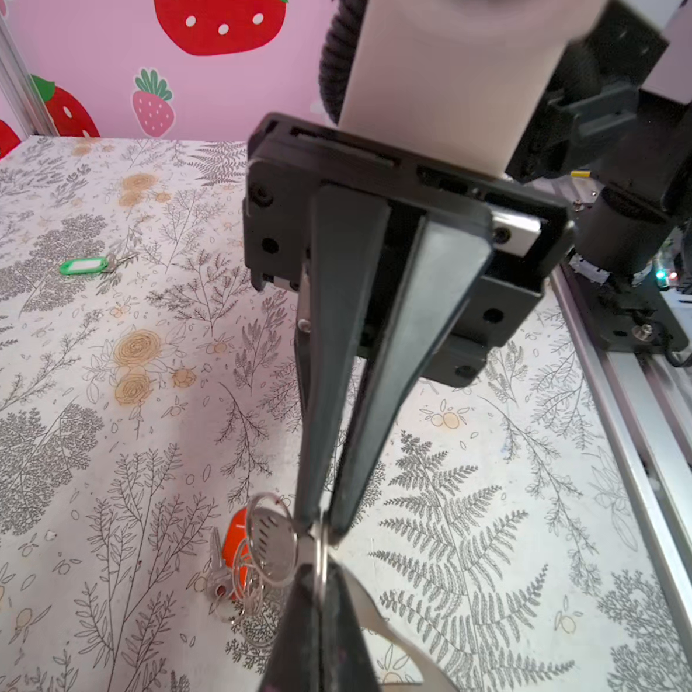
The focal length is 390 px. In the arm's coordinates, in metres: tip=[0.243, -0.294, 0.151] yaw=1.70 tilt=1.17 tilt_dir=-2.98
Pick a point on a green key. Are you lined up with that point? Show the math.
Green key: at (84, 266)
Going straight down, the gripper lands at: (340, 656)
Error right in the image ≈ -0.249 m
Error up in the image ≈ 0.309 m
Image right, in the arm's axes = (cos(yaw), sin(yaw)) = (cos(1.70), sin(1.70)) = (-0.129, 0.992)
Image up, in the arm's axes = (-sin(yaw), cos(yaw)) = (-0.992, -0.129)
Move = error right × image right + error up × image up = -0.249 × (-0.129, 0.992) + 0.309 × (-0.992, -0.129) = (-0.274, -0.287) m
Goal = tip + move = (0.243, -0.294) + (-0.274, -0.287) = (-0.031, -0.581) m
Length of the move = √((-0.274)² + (-0.287)²) = 0.397 m
Lined up (within 0.02 m)? 0.397 ≥ 0.02, so no
